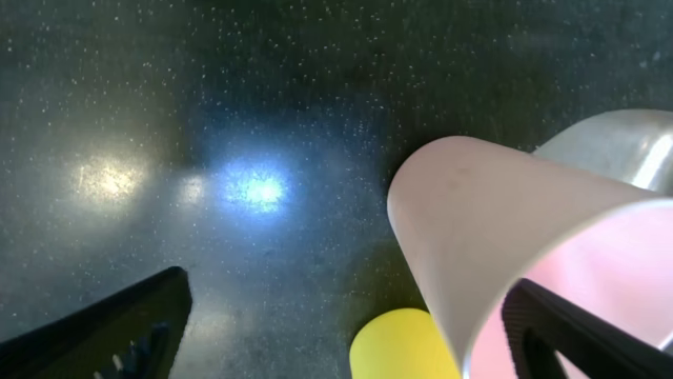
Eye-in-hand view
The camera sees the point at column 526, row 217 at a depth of 84 millimeters.
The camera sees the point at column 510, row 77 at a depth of 142 millimeters.
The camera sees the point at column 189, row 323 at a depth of 77 millimeters.
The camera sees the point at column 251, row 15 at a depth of 110 millimeters.
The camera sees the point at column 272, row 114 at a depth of 125 millimeters.
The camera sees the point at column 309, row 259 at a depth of 157 millimeters.
